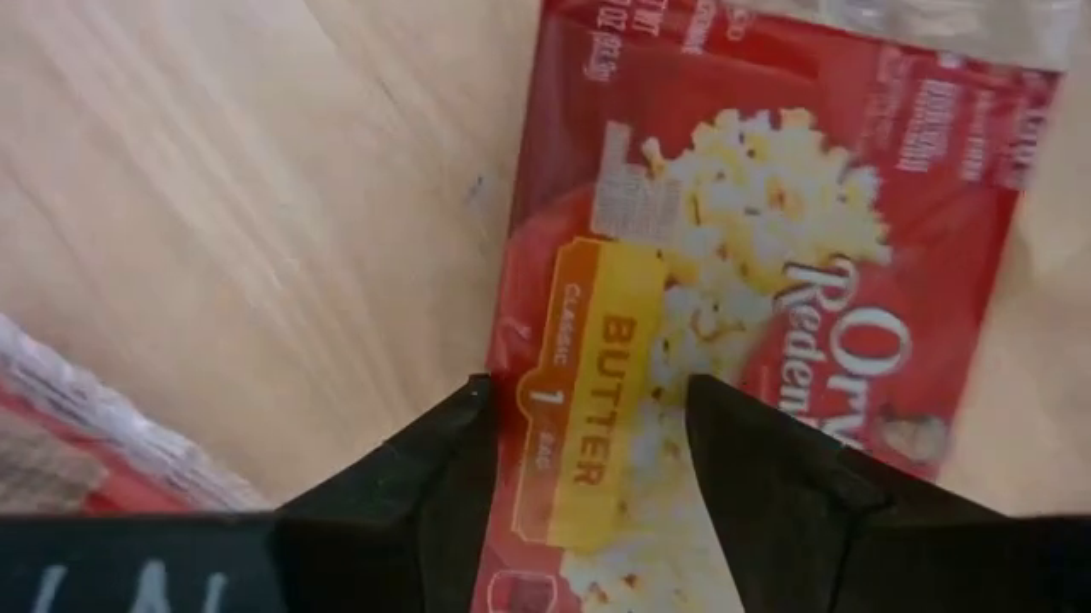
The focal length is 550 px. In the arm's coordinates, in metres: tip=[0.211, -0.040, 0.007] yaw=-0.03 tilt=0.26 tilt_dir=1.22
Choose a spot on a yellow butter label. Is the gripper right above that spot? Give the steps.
Yellow butter label: pixel (595, 401)
Where the gripper would land: (600, 408)
Gap right in the picture ≈ -0.001 m
Gap up in the picture ≈ 0.003 m
Picture right, in the arm's axes = (cos(yaw), sin(yaw)) = (cos(-0.03), sin(-0.03)) = (1.000, -0.030)
Picture up, in the arm's axes = (-sin(yaw), cos(yaw)) = (0.030, 1.000)
Move = gap right × picture right + gap up × picture up = -0.001 × (1.000, -0.030) + 0.003 × (0.030, 1.000) = (-0.001, 0.003) m
Target = tip + move = (0.211, -0.040) + (-0.001, 0.003) = (0.210, -0.037) m
Length of the move = √((-0.001)² + 0.003²) = 0.003 m
Lined up (within 0.02 m)? 0.003 < 0.02, so yes
